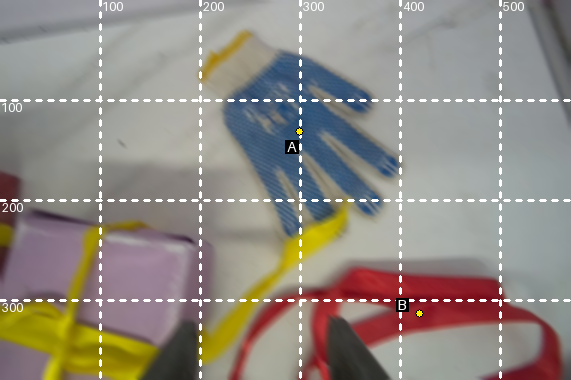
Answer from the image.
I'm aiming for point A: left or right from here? right
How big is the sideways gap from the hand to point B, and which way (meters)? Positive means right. 0.128
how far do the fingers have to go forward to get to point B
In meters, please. 0.088
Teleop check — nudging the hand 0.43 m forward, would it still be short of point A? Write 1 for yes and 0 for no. 0
